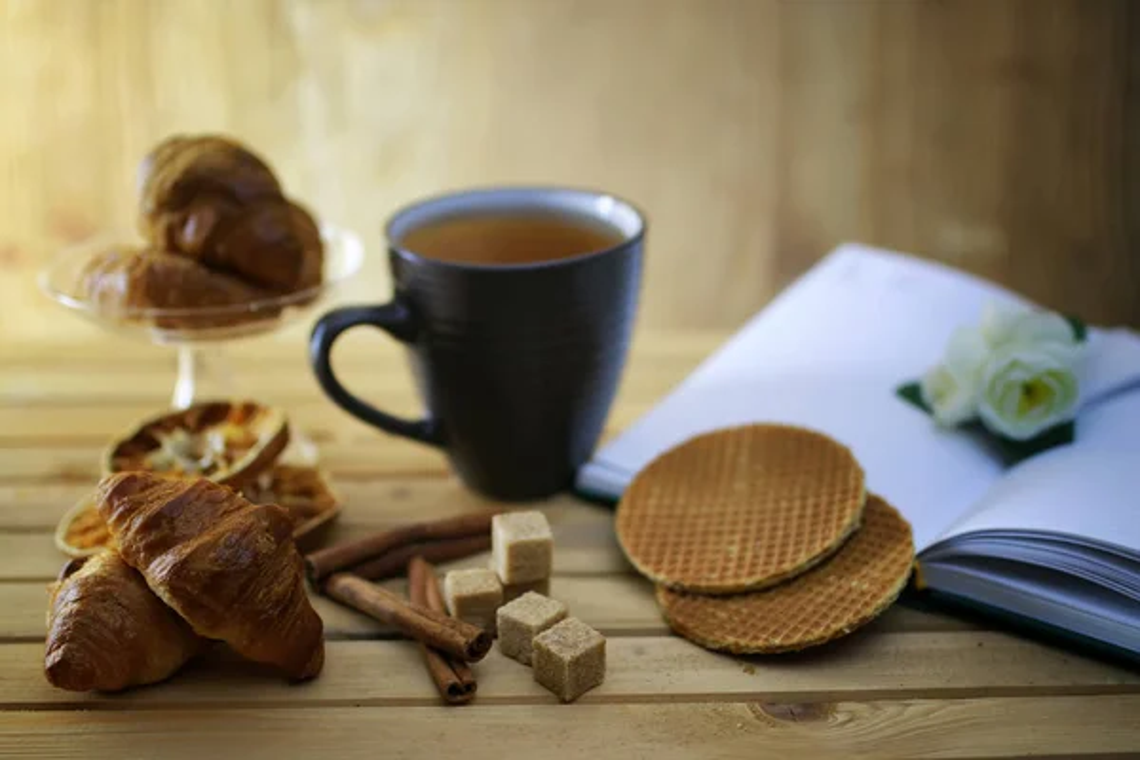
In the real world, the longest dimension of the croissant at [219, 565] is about 84 mm.
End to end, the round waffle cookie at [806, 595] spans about 77 mm.
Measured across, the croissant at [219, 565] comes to 42 mm.
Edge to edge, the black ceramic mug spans 93 mm.
